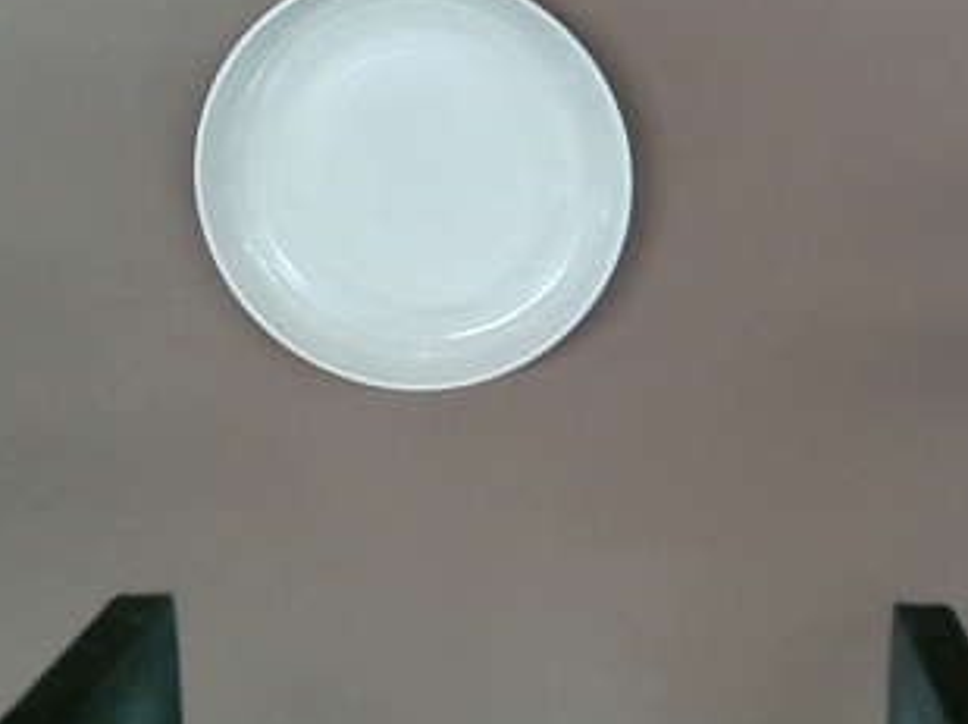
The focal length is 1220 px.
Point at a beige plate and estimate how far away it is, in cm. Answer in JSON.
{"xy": [411, 173], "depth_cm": 56.9}
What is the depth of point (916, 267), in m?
0.59
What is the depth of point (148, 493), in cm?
60.9
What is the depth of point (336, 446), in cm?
60.4
